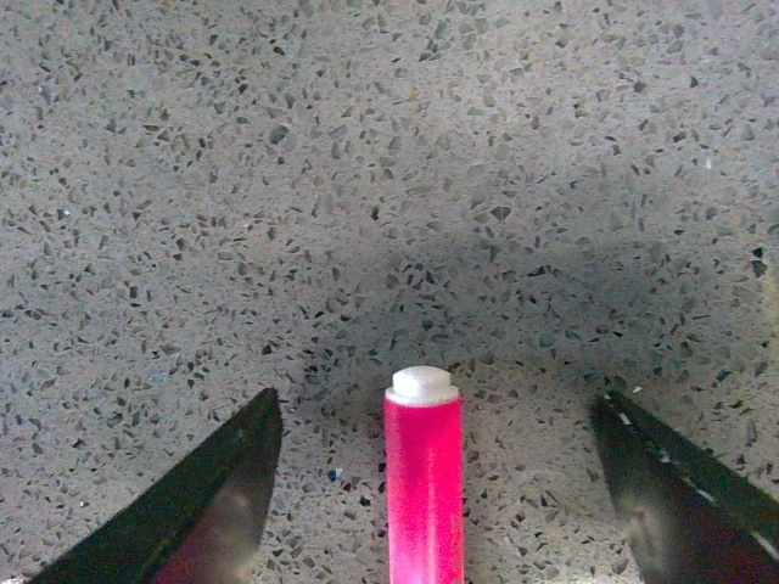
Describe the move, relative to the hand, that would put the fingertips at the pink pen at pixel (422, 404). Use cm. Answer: Travel 0.2 centimetres to the left, 0.7 centimetres up and 0.7 centimetres back.
